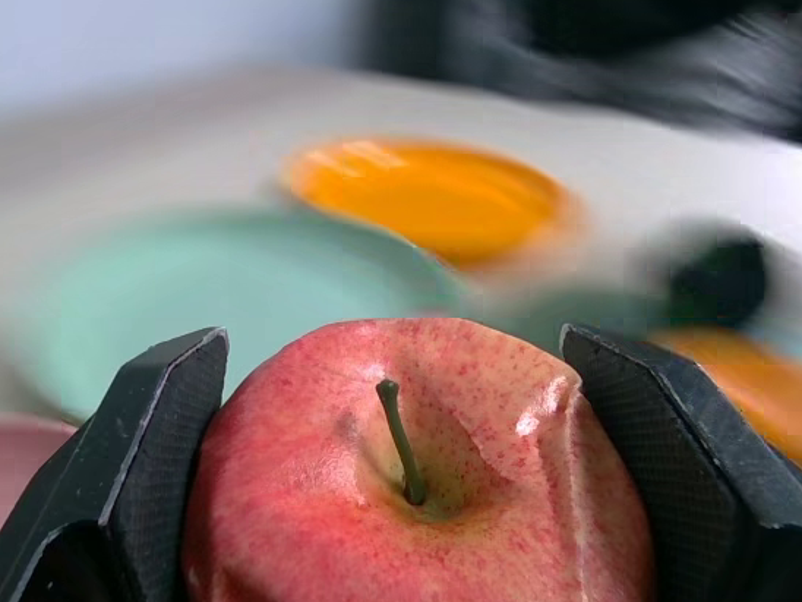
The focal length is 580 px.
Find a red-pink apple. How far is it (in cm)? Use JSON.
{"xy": [526, 544], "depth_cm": 6.4}
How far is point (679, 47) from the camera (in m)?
0.827
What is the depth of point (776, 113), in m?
0.835
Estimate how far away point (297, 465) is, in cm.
7.2
